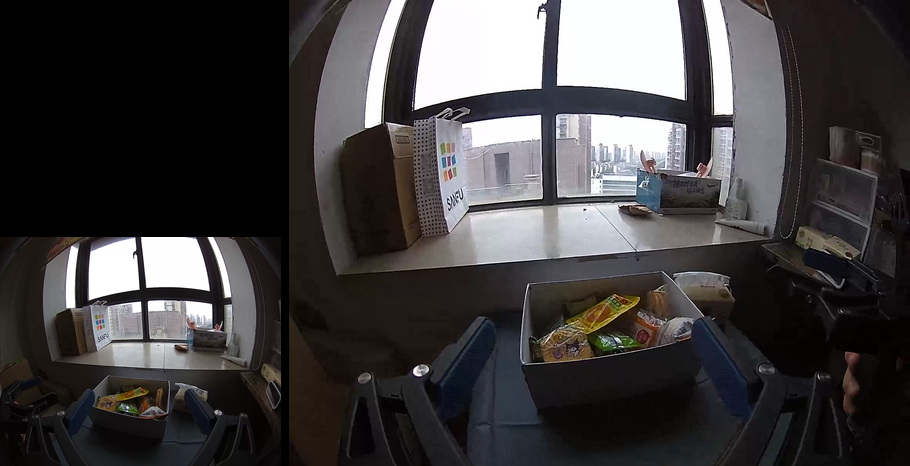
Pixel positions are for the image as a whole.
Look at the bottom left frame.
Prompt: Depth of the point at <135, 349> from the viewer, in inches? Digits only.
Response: 32.9

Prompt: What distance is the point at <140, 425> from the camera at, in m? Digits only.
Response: 0.281

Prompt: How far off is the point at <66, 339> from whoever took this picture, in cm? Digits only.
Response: 77.4

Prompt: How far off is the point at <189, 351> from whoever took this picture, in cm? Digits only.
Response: 72.9

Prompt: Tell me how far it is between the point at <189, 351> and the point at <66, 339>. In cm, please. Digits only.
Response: 99.8

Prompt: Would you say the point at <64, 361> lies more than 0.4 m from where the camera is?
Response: Yes.

